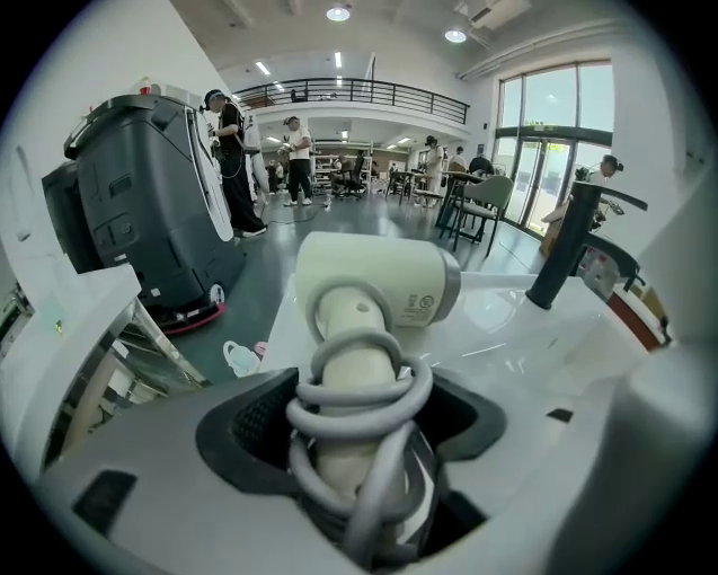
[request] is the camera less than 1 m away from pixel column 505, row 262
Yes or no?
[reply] No
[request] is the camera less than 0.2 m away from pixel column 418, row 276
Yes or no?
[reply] Yes
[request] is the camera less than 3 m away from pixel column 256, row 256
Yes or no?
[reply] Yes
